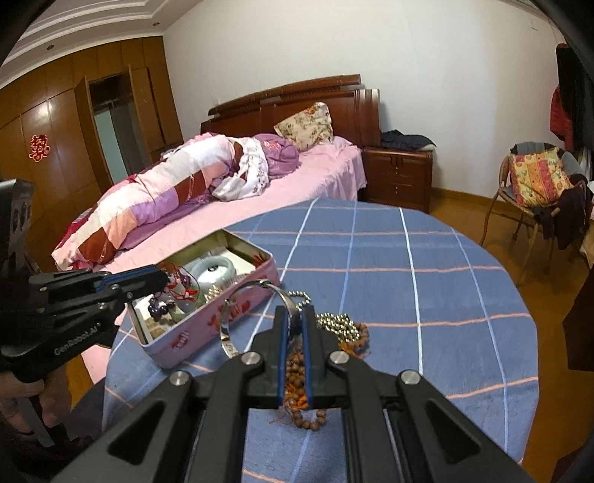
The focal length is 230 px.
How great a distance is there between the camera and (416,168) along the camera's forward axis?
1448 mm

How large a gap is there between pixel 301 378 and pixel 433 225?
0.336 meters

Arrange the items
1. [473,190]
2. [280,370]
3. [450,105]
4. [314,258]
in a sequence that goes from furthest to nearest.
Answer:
[473,190], [450,105], [314,258], [280,370]

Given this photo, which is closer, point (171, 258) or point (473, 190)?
point (171, 258)

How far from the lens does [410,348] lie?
0.651 ft

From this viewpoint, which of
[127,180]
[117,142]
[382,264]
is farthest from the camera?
[117,142]

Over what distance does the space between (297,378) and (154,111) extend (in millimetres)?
3460

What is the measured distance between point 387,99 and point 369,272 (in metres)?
1.902

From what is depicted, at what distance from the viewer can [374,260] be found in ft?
1.061

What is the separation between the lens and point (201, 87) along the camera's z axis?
2299 mm

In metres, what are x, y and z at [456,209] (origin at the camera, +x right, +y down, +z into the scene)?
(1.310, -0.281, 1.577)

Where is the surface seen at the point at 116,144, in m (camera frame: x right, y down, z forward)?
(-2.792, -1.570, 2.583)

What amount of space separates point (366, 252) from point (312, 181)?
34.04 inches

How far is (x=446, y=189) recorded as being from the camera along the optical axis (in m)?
1.733

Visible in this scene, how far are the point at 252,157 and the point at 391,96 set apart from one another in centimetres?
132.9

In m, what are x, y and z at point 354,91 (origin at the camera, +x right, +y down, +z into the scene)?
(0.464, -1.203, 1.547)

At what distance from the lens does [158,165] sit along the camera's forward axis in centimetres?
94.3

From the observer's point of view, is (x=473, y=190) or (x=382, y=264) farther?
(x=473, y=190)

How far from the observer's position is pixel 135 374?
0.196 metres

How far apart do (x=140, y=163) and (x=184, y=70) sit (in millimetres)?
1447

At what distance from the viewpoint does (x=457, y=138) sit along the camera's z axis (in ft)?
4.765

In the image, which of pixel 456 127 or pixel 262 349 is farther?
pixel 456 127

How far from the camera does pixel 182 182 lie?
0.947m
